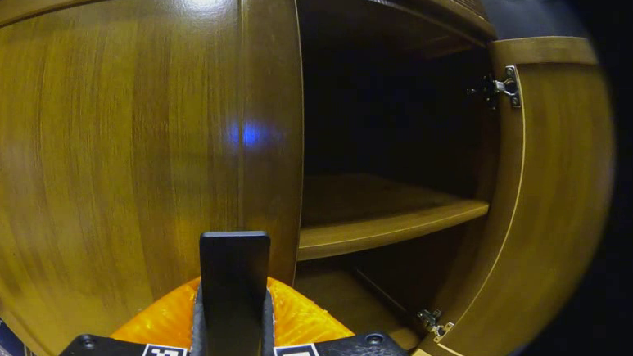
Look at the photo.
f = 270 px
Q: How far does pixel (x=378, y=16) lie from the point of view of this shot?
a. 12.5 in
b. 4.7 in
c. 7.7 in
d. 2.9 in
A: c
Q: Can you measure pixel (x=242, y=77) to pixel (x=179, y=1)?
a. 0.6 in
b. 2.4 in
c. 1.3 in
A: b
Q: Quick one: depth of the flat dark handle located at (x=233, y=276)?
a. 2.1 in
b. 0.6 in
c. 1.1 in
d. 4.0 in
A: d
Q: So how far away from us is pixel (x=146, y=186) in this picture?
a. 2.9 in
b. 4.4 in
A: b
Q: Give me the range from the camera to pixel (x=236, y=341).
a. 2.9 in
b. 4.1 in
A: b
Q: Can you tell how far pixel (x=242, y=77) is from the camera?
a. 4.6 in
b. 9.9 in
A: a
